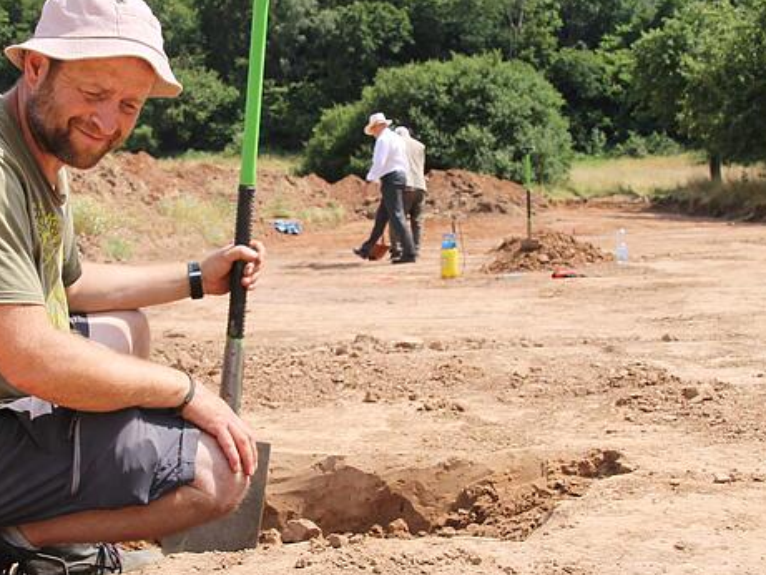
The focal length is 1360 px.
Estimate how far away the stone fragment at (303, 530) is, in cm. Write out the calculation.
Edges: (280, 536), (321, 530)
Real size ≈ 14.9 cm
Apparent size = √((321 − 280)² + (536 − 530)²) = 41 px
Depth = focal length × real size ÷ apparent size = 1360 × 14.9 ÷ 41 = 494.2 cm
